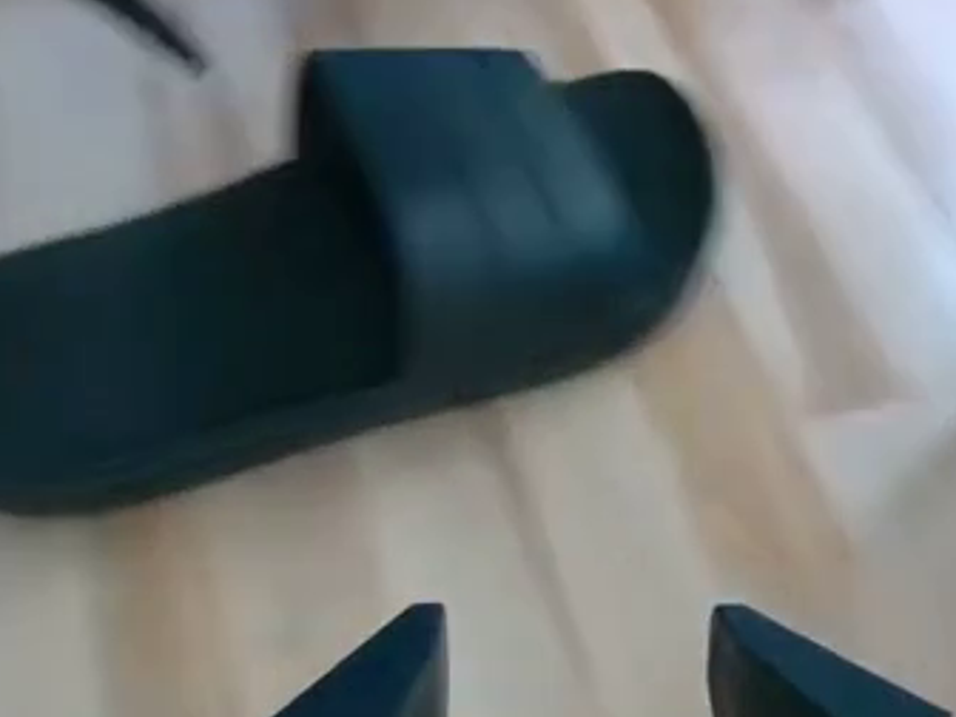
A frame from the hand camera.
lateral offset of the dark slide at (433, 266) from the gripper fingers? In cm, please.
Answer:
left: 3
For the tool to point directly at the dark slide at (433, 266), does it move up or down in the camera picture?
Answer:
up
